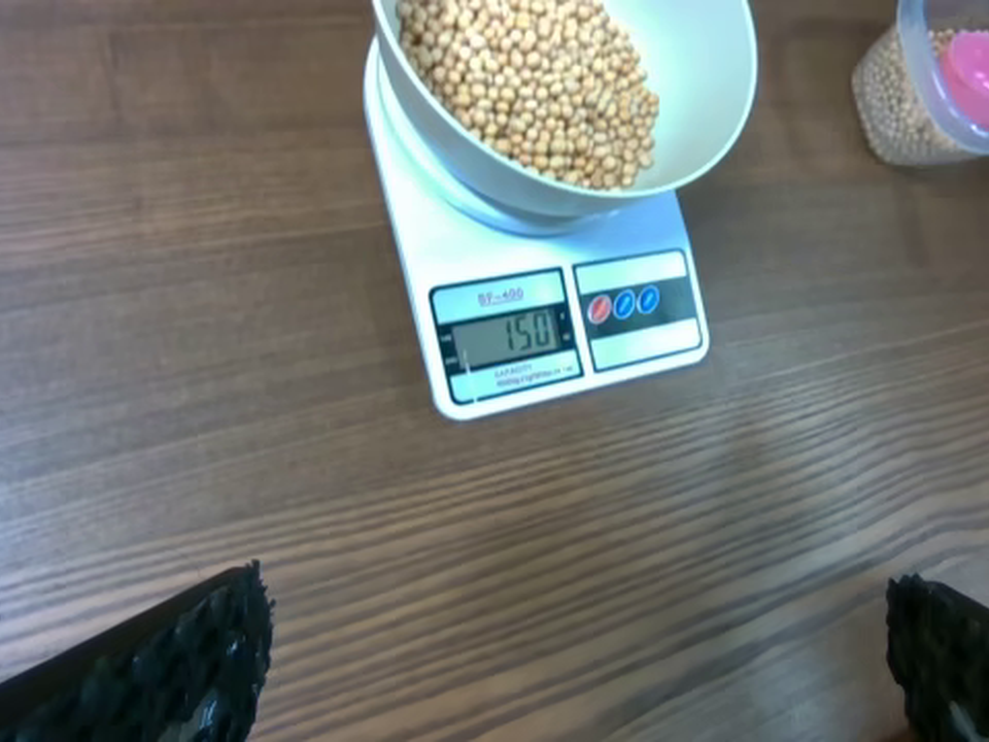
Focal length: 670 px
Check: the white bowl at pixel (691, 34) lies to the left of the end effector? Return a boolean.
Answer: False
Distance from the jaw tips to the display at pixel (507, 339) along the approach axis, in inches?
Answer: 8.7 in.
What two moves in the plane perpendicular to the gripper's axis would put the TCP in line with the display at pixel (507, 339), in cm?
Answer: 4.1 cm to the left, 5.3 cm down.
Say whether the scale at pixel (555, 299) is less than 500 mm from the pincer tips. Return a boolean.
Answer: True
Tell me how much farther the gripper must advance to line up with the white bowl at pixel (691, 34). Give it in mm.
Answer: 288 mm.
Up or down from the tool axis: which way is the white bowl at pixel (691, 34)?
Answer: Up.
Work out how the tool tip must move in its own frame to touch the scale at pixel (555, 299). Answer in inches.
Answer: 0.8 in to the left, 1.6 in down, 9.4 in forward.
